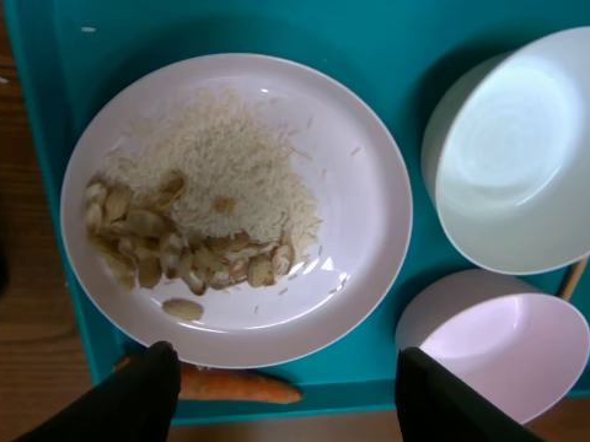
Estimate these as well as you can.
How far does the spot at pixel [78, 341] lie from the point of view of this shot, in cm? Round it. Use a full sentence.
Relative to the camera, the spot at pixel [78, 341] sits at a depth of 26 cm.
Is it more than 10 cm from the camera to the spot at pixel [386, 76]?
yes
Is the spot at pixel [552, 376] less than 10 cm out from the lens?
no
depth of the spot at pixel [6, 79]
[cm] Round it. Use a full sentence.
Along the camera's viewing axis, the spot at pixel [6, 79] is 19 cm out.
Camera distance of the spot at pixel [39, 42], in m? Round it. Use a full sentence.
The z-distance from the camera to the spot at pixel [39, 42] is 0.18 m.
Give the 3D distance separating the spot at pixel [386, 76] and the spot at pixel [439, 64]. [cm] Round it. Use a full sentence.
The 3D distance between the spot at pixel [386, 76] and the spot at pixel [439, 64] comes to 3 cm.
